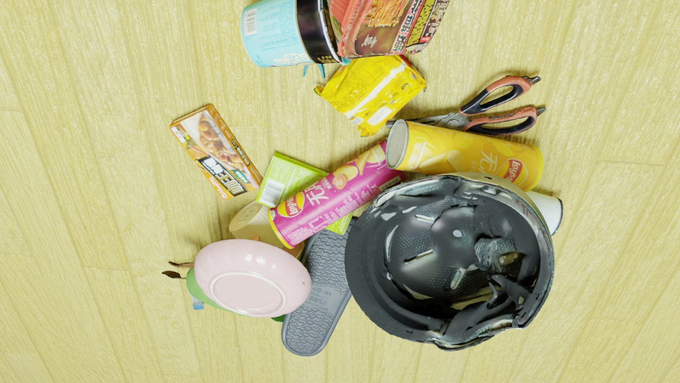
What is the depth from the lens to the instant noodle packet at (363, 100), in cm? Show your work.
Edges: (340, 113), (404, 56)
Actual span across the view: about 11.9 cm
Span in the image = sqrt((404 - 340)^2 + (113 - 56)^2) = 86 px
Focal length: about 490 px
Distance = focal length * actual span / span in the image = 490 * 11.9 / 86 = 67.8 cm
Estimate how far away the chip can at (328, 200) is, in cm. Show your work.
Edges: (274, 233), (387, 164)
Actual span across the view: about 20.0 cm
Span in the image = sqrt((387 - 274)^2 + (233 - 164)^2) = 132 px
Distance = focal length * actual span / span in the image = 490 * 20.0 / 132 = 74.2 cm
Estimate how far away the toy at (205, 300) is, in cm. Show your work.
Edges: (173, 262), (278, 321)
Actual span across the view: about 22.5 cm
Span in the image = sqrt((278 - 173)^2 + (321 - 262)^2) = 120 px
Distance = focal length * actual span / span in the image = 490 * 22.5 / 120 = 91.9 cm
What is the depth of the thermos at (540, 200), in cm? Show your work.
Edges: (415, 174), (557, 230)
Actual span across the view: about 23.6 cm
Span in the image = sqrt((557 - 415)^2 + (230 - 174)^2) = 153 px
Distance = focal length * actual span / span in the image = 490 * 23.6 / 153 = 75.6 cm
